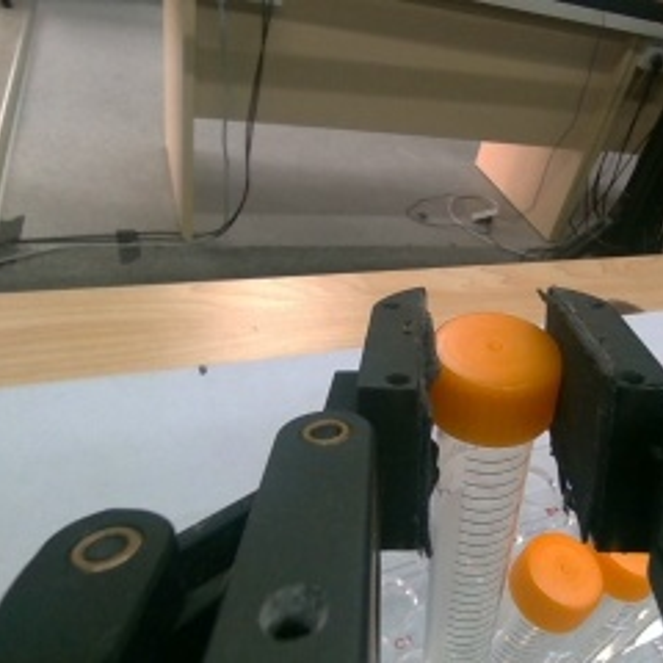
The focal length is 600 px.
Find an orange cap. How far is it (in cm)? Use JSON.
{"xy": [495, 388], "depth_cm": 9.2}
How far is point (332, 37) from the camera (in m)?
1.34
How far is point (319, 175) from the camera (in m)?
2.01
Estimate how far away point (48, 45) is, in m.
2.34
